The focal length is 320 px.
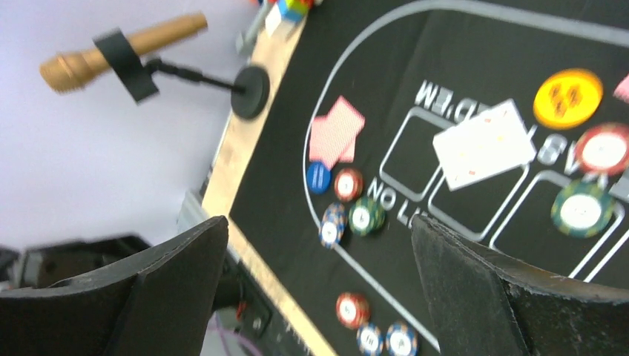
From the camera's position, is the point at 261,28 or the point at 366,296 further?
the point at 261,28

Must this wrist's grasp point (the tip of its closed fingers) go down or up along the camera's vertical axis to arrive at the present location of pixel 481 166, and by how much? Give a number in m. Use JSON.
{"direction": "up", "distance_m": 0.043}

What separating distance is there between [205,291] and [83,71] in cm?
46.0

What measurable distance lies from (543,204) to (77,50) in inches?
26.80

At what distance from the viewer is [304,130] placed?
525mm

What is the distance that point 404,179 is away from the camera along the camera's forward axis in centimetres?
40.1

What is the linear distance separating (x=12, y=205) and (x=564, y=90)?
0.838m

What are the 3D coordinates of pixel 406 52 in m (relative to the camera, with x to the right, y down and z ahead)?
(0.109, -0.166, 0.408)

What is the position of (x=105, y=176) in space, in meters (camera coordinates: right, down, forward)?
(-0.437, -0.011, 0.650)

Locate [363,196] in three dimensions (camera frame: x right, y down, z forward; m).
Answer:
(0.058, 0.019, 0.442)

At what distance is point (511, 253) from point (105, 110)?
0.673 meters

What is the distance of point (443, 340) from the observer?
0.110 meters

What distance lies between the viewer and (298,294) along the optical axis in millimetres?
515

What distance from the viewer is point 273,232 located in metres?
0.565

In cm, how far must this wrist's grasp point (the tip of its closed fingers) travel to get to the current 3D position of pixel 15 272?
23.4

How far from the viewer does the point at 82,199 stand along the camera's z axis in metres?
0.645

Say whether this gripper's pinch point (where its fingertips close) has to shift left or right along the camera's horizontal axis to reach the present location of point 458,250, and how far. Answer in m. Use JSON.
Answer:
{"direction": "right", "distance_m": 0.045}

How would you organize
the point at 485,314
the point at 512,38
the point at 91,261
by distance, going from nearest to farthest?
the point at 485,314 → the point at 91,261 → the point at 512,38

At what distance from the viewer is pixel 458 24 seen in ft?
1.201

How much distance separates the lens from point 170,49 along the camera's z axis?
59.9cm

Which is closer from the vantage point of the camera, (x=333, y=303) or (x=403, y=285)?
(x=403, y=285)

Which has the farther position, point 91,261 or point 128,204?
point 128,204

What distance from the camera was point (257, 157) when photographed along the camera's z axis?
0.607 meters

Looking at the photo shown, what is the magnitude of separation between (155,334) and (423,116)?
0.369 m

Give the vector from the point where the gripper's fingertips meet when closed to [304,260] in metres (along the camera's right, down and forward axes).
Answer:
(-0.023, 0.098, 0.362)

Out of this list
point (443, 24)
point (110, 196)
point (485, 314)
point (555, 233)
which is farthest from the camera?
point (110, 196)

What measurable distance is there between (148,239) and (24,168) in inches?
12.06
